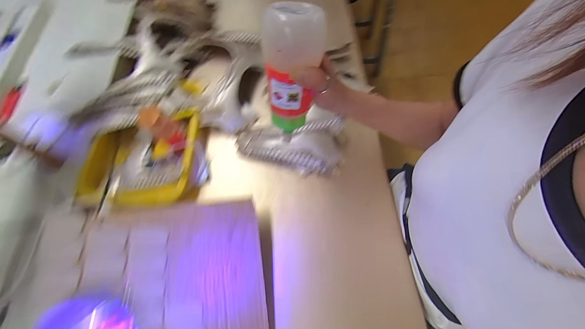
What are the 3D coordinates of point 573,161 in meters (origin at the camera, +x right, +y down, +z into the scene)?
(0.187, -0.002, 0.163)

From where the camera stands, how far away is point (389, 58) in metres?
1.561

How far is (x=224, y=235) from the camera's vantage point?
36.7 cm

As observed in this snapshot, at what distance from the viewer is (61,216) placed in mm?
343

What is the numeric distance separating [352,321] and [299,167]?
0.287 meters

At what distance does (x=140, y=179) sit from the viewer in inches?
18.19

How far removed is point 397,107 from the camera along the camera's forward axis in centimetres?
35.6

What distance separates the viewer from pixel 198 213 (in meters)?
0.367

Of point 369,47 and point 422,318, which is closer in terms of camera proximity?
point 422,318

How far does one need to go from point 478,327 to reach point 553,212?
0.124 m

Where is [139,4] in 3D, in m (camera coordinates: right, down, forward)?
(-0.346, -0.361, 0.555)

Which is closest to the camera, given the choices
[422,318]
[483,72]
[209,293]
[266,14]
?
[266,14]

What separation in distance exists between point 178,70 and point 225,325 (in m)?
0.480

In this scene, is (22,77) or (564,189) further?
(22,77)

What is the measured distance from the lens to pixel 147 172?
0.467m

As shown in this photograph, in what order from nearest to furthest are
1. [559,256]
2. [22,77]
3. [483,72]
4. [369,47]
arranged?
1. [559,256]
2. [483,72]
3. [22,77]
4. [369,47]

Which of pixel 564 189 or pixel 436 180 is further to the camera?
pixel 436 180

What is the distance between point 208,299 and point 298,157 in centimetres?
26.1

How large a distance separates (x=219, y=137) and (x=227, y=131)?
0.021m

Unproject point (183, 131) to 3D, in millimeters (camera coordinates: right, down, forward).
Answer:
(-201, -60, 453)

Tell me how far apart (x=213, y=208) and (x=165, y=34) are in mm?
468

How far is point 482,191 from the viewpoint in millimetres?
222

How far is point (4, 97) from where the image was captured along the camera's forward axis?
20.26 inches
